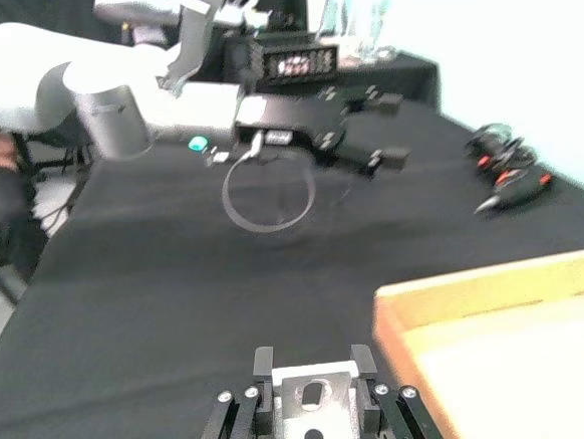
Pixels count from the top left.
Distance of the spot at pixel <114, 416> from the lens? about 238 millimeters
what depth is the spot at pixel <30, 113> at about 345 millimeters
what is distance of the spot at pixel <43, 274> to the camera about 362 millimeters
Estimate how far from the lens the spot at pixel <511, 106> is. about 957 millimeters
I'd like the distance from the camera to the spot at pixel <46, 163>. about 2509 millimeters
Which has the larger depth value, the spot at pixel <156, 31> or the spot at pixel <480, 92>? the spot at pixel <156, 31>
